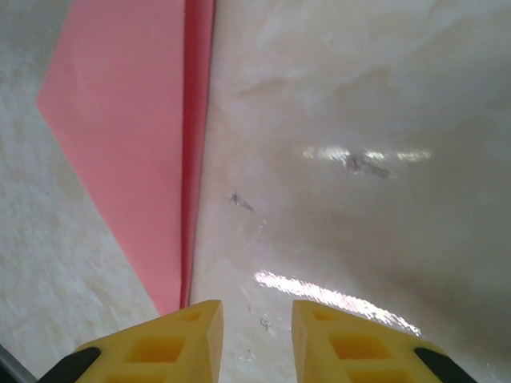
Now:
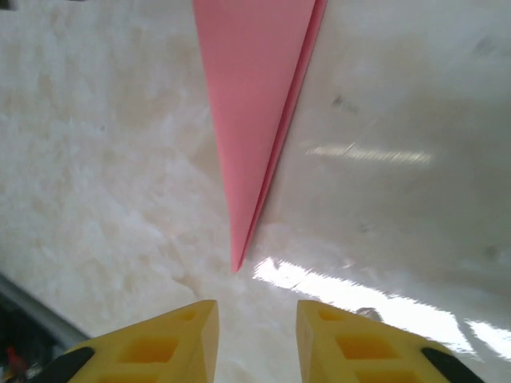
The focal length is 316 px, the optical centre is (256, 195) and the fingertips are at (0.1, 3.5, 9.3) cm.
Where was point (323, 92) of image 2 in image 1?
[222, 185]
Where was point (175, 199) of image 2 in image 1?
[110, 270]
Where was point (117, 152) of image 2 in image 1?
[61, 219]
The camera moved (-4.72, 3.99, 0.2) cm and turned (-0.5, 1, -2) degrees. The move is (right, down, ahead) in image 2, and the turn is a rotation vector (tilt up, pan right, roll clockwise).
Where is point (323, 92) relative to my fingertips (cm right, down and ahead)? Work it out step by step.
In image 1: (222, 185)
Lens distortion: small
Without the rotation = (222, 185) rotated by (0.5, -1, 2) degrees = (217, 181)
Parallax in x = 217 - 323 = -106 px
Pixels from centre = 217 - 256 = -39 px
Depth = (focal length · move right - pixels from centre · move ahead) / parallax = (316 · (-4.72) - (-39) · 0.2) / (-106) = (-1491.52 - (-7.8)) / (-106) = -1483.72 / (-106) = 14.0 cm
Right of the camera = (x - centre x) · depth / focal length = (323 - 256) · 14.0 / 316 = 3.0 cm
Down from the camera = (y - centre y) · depth / focal length = (92 - 195) · 14.0 / 316 = -4.6 cm
Offset = (right, down, depth) - fingertips = (3.0, -4.6, 14.0) - (0.1, 3.5, 9.3) = (2.9, -8.1, 4.7) cm
Would the fingertips close on that exact spot? no
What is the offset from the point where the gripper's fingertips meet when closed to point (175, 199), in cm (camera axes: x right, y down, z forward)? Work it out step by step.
In image 1: (110, 270)
Lens distortion: small
Without the rotation = (110, 270) rotated by (0.5, -1, 2) degrees = (101, 262)
Parallax in x = 101 - 175 = -74 px
Pixels from centre = 101 - 256 = -155 px
Depth = (focal length · move right - pixels from centre · move ahead) / parallax = (316 · (-4.72) - (-155) · 0.2) / (-74) = (-1491.52 - (-31)) / (-74) = -1460.52 / (-74) = 19.7 cm
Right of the camera = (x - centre x) · depth / focal length = (175 - 256) · 19.7 / 316 = -5.0 cm
Down from the camera = (y - centre y) · depth / focal length = (199 - 195) · 19.7 / 316 = 0.2 cm
Offset = (right, down, depth) - fingertips = (-5.0, 0.2, 19.7) - (0.1, 3.5, 9.3) = (-5.1, -3.3, 10.4) cm
Would the fingertips close on that exact spot? no
